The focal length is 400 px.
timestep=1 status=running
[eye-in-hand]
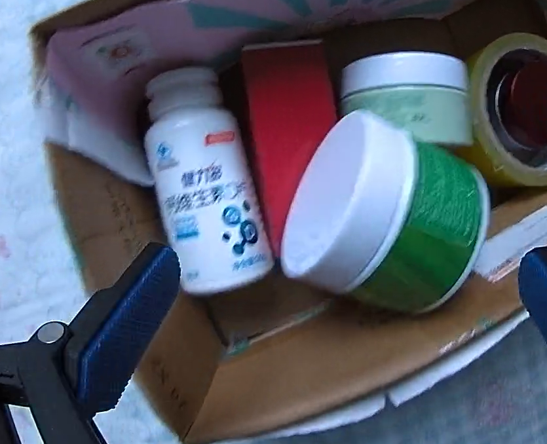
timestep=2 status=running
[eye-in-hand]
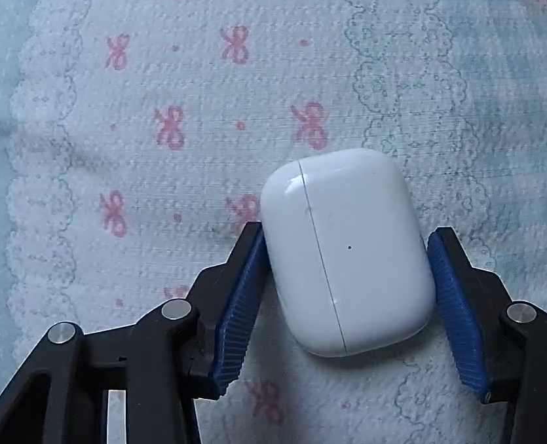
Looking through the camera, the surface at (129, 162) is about 12.9 cm away.
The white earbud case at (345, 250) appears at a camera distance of 10.2 cm.
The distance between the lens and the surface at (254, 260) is 10.3 cm.
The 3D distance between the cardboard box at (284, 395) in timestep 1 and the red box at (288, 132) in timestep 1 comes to 11.5 cm.
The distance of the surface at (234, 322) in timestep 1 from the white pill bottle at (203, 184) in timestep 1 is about 8.9 cm.
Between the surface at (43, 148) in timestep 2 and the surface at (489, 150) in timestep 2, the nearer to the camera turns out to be the surface at (489, 150) in timestep 2.
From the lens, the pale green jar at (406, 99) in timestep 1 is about 16.2 cm away.
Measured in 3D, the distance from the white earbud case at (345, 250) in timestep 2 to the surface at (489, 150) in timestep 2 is 6.0 cm.
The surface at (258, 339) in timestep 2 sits 11.9 cm from the camera.
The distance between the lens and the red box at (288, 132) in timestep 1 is 18.2 cm.
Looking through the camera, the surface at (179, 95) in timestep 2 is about 12.9 cm away.
